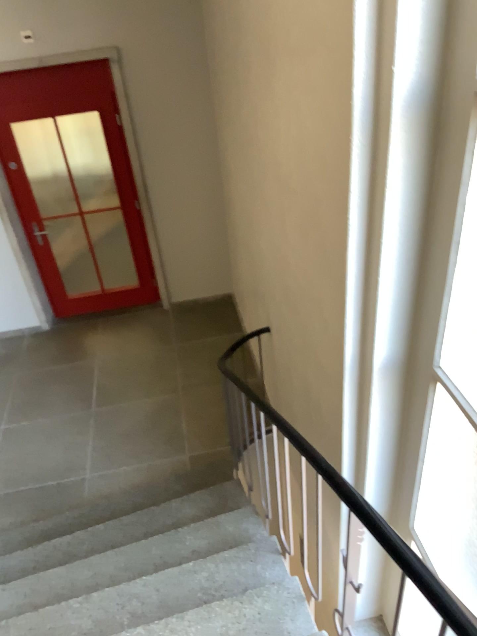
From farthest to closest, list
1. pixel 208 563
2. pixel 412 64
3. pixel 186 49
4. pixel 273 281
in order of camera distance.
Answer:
pixel 186 49, pixel 273 281, pixel 208 563, pixel 412 64

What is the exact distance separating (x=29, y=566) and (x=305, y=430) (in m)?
1.71

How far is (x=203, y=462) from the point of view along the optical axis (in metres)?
3.81

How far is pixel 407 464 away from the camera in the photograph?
214 centimetres

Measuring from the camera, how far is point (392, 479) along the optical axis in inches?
88.7

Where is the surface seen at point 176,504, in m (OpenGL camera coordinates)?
(-0.38, -1.20, -3.31)

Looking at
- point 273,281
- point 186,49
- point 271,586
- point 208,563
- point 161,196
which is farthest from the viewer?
point 161,196

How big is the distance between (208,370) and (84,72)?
8.78 ft

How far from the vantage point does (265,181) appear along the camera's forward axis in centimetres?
293

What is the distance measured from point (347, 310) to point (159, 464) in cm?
251

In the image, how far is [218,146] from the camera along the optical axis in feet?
15.4

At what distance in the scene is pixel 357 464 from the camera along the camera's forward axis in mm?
2229

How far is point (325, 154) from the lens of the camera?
1.77 meters

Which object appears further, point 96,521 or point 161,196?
point 161,196

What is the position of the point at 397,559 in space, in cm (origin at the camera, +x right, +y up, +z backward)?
(38, -59, -127)

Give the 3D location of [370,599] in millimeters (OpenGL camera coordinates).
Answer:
(683, -1479, -2748)

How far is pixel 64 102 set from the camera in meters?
4.54

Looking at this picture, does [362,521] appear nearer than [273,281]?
Yes

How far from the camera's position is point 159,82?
4.36 m

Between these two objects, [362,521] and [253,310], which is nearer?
[362,521]

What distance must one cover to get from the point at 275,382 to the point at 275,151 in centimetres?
181

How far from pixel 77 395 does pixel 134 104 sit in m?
2.49

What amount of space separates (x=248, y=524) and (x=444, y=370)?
1602 millimetres
